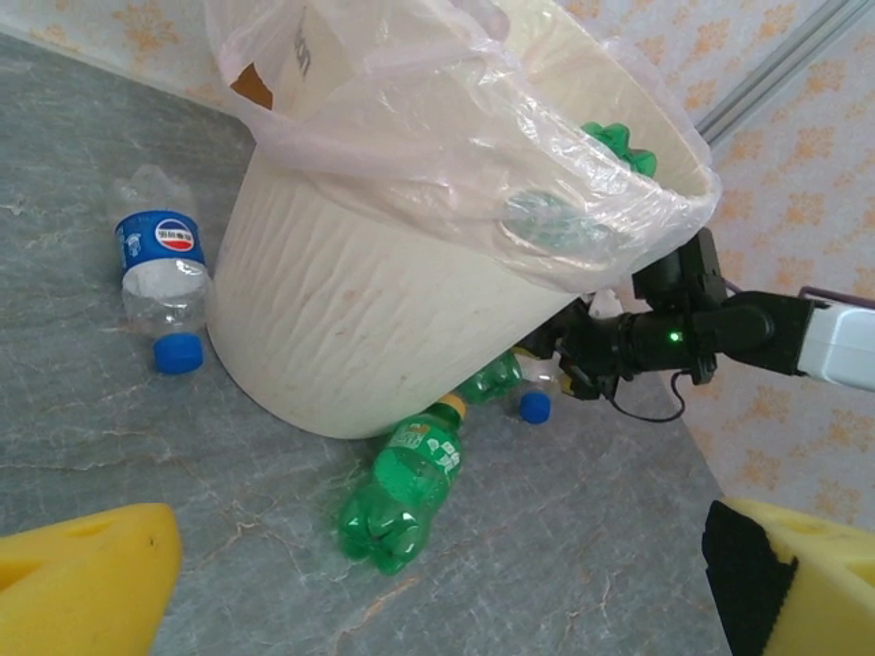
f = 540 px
Q1. The green bottle at 387,515 is fixed in place; which horizontal direction should the blue cap at 178,351 be shifted to reach it?
A: left
B: right
A1. B

Q2. Assuming the blue cap at 178,351 stays put, should the green bottle at 387,515 be carried down or up in the picture to reach it?
A: down
B: up
A2. B

